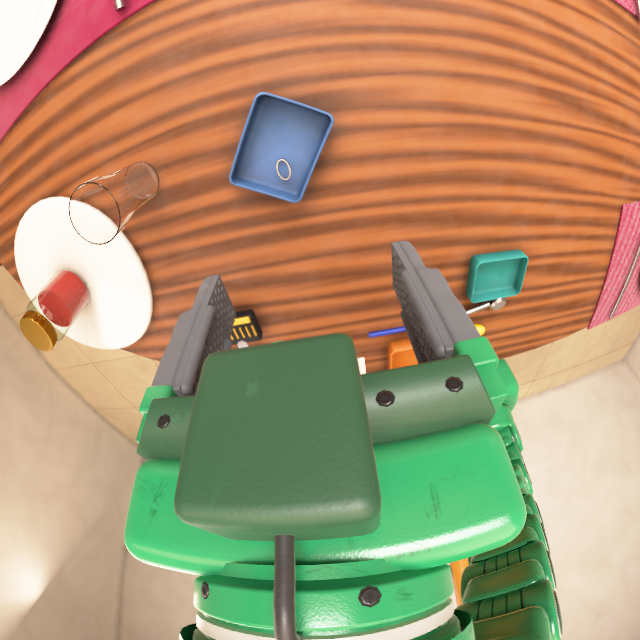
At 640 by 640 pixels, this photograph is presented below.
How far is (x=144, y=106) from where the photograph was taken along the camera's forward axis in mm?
303

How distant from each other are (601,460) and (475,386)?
3.389 meters

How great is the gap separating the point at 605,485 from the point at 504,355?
2.667 meters

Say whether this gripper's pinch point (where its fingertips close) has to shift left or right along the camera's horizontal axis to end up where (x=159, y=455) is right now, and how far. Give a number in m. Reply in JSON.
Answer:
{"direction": "left", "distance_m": 0.036}

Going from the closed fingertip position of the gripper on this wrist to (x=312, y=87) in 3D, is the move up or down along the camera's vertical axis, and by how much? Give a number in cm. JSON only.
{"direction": "up", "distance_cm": 29.7}

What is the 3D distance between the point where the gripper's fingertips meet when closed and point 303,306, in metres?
0.417

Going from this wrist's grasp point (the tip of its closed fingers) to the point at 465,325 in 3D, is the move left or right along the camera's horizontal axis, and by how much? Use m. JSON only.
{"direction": "right", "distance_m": 0.056}

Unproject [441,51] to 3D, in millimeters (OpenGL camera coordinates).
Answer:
(174, 385, -274)

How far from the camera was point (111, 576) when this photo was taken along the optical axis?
1536 mm

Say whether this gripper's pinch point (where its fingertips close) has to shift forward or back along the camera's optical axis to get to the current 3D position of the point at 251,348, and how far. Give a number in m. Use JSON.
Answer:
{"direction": "back", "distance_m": 0.099}

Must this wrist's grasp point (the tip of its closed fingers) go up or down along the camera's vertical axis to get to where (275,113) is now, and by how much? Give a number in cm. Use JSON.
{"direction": "up", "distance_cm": 26.3}

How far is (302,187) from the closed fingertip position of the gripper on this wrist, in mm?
298

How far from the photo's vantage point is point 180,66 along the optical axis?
273 mm

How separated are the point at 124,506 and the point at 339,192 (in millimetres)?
3429

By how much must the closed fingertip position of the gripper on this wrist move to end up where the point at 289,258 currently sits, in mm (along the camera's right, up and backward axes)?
(-46, 84, -345)

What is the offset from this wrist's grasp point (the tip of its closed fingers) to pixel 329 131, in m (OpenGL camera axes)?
(0.019, 0.226, -0.179)

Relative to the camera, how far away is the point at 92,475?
1919mm

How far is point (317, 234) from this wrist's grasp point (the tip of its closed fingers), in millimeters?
339

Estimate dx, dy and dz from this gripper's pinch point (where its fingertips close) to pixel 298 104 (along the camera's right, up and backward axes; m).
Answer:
(-0.021, 0.254, -0.152)

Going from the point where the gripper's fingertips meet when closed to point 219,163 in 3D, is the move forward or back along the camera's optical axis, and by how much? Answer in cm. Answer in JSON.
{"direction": "forward", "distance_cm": 22.6}
